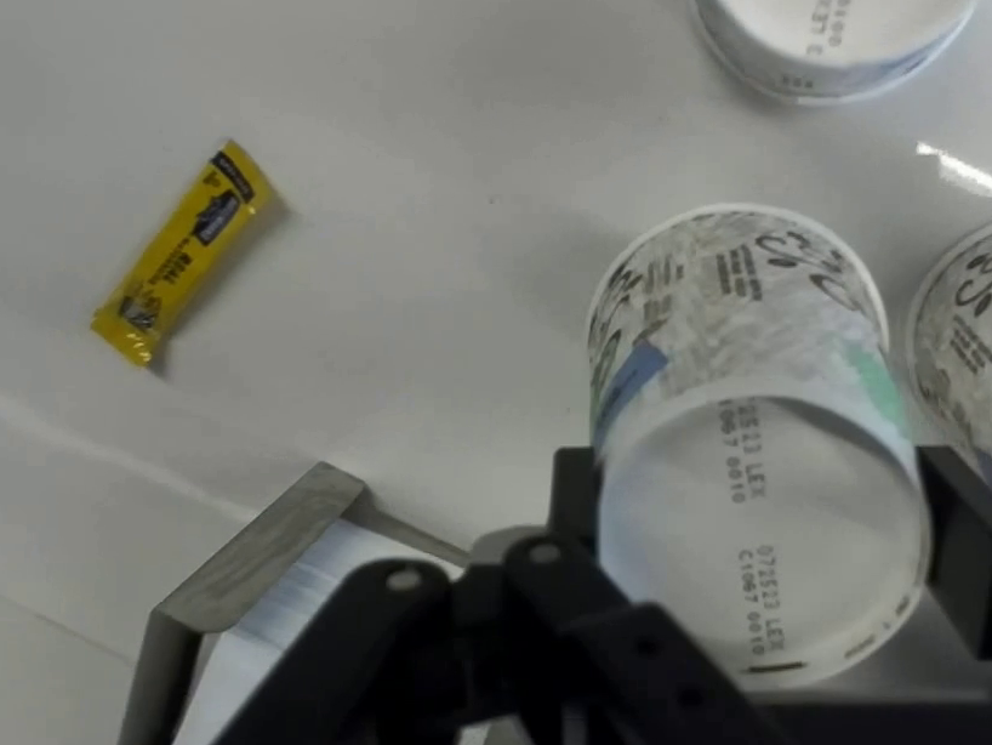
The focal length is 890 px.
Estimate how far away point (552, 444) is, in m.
0.358
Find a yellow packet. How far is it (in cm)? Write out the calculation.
Position in the image: (231, 192)
Opposite edges: (157, 232), (208, 271)
Size in the image = √((208 - 157)² + (271 - 232)²) = 64 px
Real size ≈ 2.5 cm
Distance from the camera = focal length × real size / size in the image = 890 × 2.5 / 64 = 34.8 cm
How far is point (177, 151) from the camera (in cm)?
34.2
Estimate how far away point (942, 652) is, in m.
0.355
